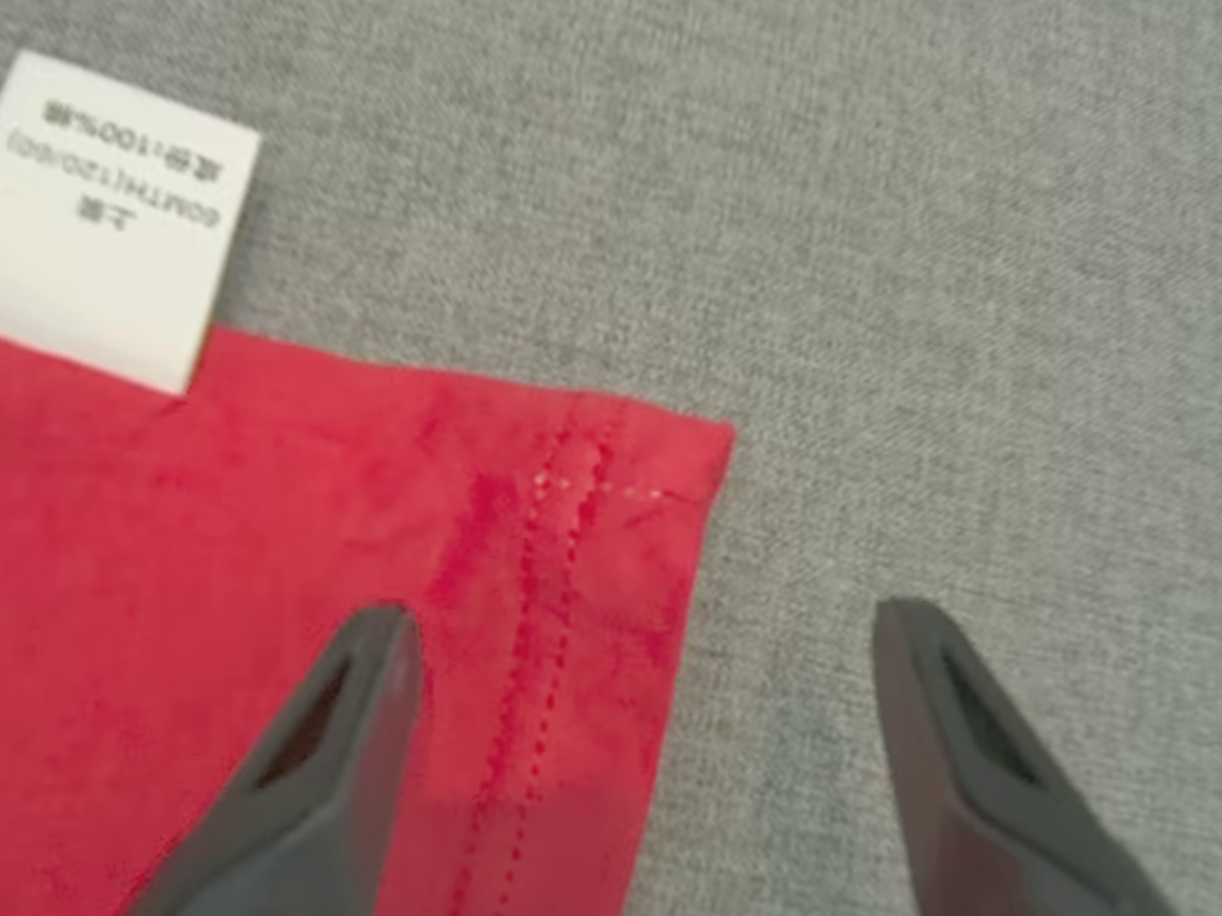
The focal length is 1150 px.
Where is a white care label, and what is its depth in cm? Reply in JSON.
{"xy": [79, 260], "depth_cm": 11.9}
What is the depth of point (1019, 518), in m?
0.15
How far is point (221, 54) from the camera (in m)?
0.14
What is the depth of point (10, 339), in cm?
12.0
